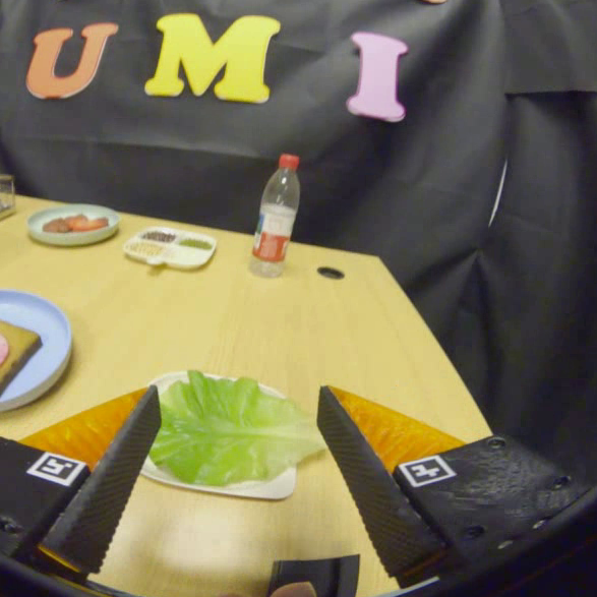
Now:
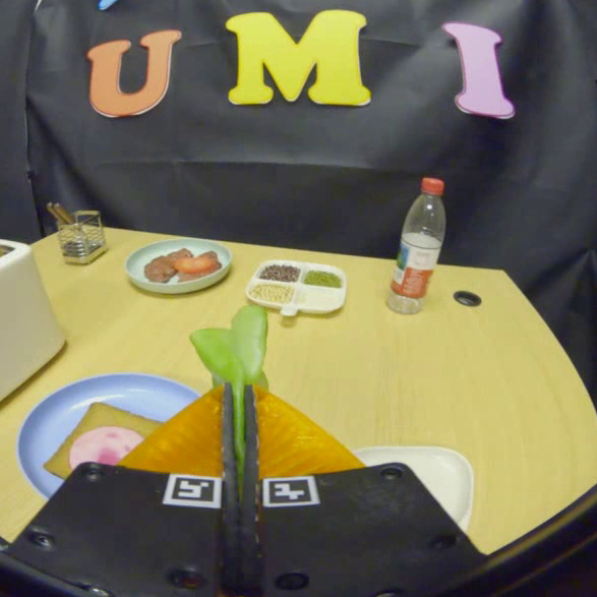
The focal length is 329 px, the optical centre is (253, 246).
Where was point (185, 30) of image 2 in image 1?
[122, 24]
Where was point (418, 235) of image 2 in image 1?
[273, 204]
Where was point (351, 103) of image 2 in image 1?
[250, 100]
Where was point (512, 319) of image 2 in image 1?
[372, 293]
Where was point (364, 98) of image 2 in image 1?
[263, 96]
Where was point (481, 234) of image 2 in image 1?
[363, 228]
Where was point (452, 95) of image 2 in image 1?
[345, 97]
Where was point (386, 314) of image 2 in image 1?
[247, 275]
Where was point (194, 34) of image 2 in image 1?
[129, 29]
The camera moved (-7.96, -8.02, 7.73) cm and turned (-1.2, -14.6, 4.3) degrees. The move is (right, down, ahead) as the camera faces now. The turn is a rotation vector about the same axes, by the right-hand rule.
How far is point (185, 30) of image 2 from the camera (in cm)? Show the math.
Match in image 1: (122, 24)
Lens distortion: too large to triangulate
Estimated depth ≈ 71.9 cm
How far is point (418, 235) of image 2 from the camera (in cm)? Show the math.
Match in image 1: (273, 204)
Lens distortion: too large to triangulate
Estimated depth ≈ 43.5 cm
